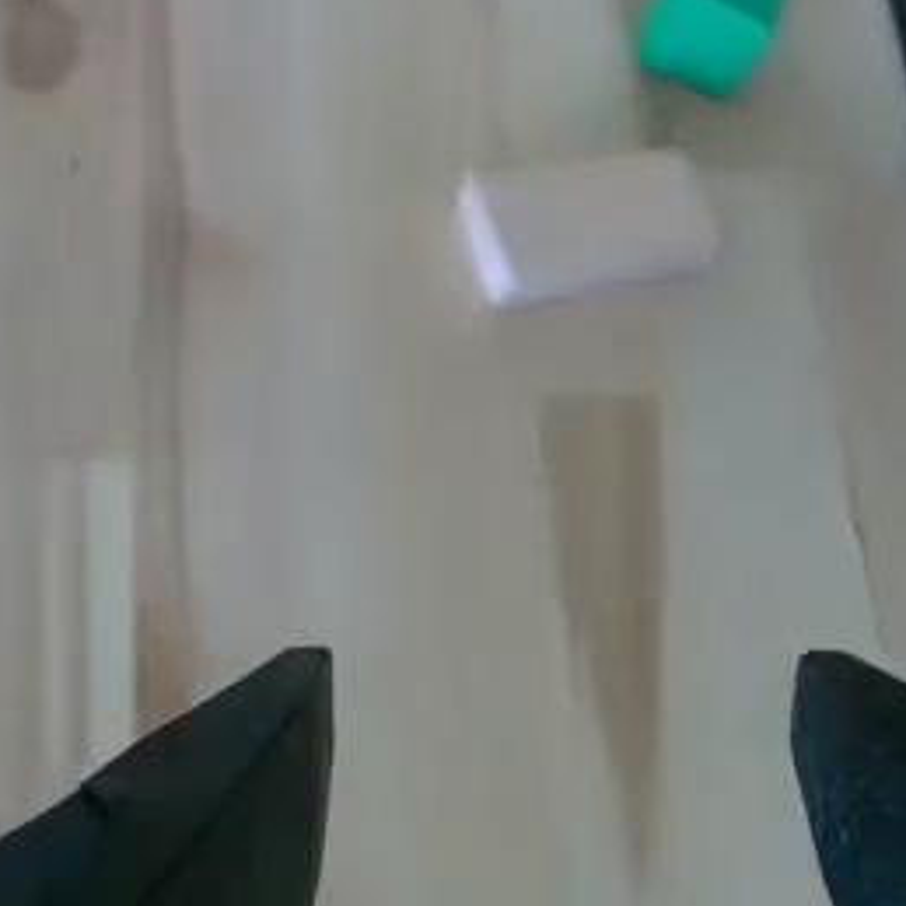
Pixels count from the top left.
Operator: Before the grasp: does the pale wooden rectangular block at (585,225) fit within a 0.02m grip aperture?
Robot: nope
Operator: Q: distance between the pale wooden rectangular block at (585,225) and the green bar block at (718,8)?
Robot: 0.069m
Operator: How much distance separates the camera from the green bar block at (718,8)?
Robot: 0.297m
